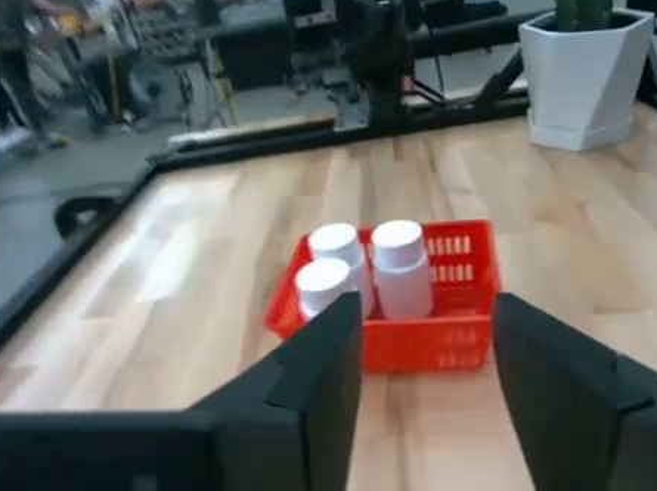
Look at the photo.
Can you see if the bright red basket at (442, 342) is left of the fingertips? No.
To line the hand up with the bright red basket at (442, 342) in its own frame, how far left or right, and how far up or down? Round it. 2 centimetres to the right / 11 centimetres down.
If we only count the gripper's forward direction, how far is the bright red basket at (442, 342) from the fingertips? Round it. Roughly 15 centimetres.
